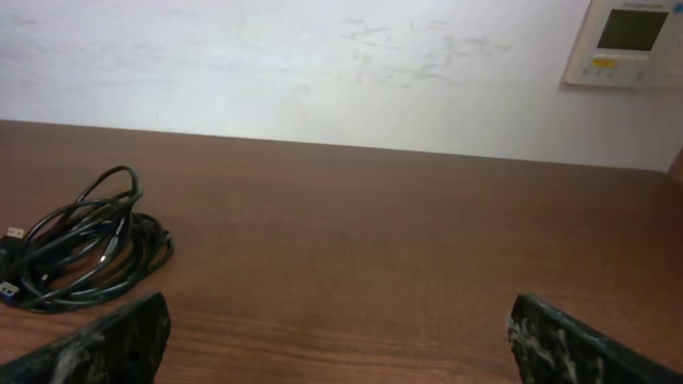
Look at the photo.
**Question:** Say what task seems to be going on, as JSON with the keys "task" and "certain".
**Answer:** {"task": "unclear; possibly picking up or moving the coiled cable on the table", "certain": false}

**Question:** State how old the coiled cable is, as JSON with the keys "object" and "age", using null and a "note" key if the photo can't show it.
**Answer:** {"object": "coiled cable", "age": null, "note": "can't tell the age from the photo"}

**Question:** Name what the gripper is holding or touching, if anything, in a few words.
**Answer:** Nothing; it looks empty.

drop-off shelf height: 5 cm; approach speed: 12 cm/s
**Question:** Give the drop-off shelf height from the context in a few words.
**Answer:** 5 cm

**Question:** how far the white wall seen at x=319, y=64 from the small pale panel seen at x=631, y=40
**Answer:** Roughly 478 mm.

